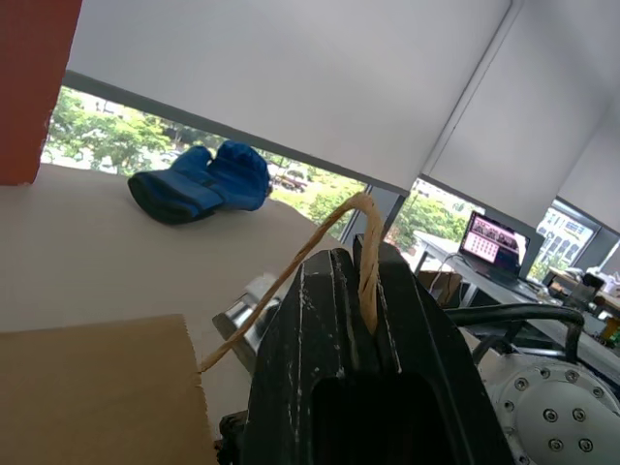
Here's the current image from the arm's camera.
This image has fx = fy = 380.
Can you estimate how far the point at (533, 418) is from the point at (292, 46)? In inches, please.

36.2 inches

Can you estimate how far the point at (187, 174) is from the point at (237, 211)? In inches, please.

5.3 inches

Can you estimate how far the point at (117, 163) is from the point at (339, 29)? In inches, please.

25.0 inches

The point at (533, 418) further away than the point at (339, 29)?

nope

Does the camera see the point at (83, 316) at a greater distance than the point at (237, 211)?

nope

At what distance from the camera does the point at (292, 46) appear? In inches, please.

35.8 inches

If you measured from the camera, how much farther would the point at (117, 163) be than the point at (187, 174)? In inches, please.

11.5 inches

